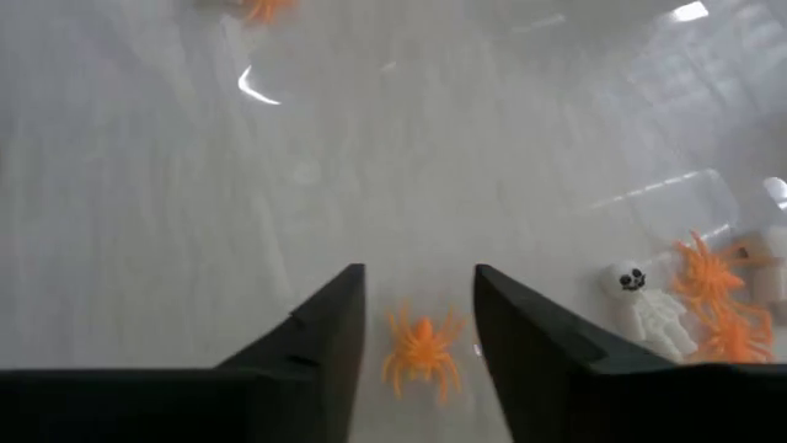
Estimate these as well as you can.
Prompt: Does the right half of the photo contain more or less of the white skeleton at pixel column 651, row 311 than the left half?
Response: more

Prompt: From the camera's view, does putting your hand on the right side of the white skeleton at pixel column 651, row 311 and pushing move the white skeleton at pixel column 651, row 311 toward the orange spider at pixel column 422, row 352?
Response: yes

